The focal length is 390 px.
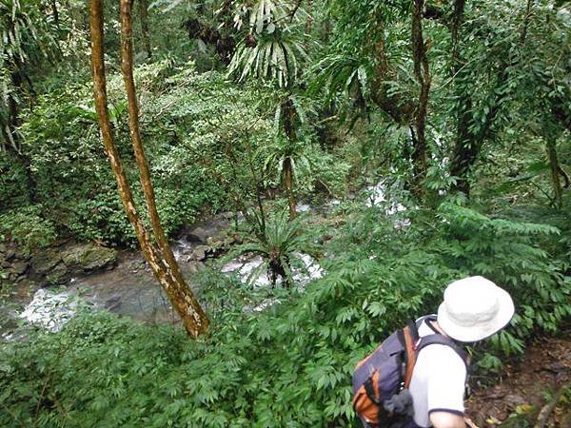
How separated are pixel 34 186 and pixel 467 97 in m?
10.3

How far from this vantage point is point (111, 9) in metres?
12.9

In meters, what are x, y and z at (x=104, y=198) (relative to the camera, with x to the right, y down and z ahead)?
(-4.74, -0.41, 10.09)

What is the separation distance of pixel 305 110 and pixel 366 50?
2884 mm

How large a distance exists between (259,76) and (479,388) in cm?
549

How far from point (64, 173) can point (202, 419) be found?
8883 millimetres

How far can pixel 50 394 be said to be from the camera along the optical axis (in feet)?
10.8

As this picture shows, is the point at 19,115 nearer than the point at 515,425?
No

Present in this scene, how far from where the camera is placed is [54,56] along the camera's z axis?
9.74m

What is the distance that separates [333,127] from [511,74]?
9849 millimetres

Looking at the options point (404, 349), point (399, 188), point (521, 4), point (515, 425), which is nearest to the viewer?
point (404, 349)

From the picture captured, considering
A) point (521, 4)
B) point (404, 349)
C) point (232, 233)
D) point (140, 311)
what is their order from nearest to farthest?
point (404, 349), point (521, 4), point (140, 311), point (232, 233)

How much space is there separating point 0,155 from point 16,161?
0.40 meters

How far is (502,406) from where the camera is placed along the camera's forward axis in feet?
8.36

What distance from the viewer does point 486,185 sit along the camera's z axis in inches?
174

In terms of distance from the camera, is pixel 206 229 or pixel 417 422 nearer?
pixel 417 422

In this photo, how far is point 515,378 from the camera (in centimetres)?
274

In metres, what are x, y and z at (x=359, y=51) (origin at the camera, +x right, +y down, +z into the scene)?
(0.82, -1.80, 4.28)

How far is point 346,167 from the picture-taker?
9039mm

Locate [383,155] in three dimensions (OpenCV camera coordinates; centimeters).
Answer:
(122, -72, 478)

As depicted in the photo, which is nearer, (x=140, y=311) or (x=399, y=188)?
(x=399, y=188)

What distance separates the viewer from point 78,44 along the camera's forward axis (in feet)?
25.6

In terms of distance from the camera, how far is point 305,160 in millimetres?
6633
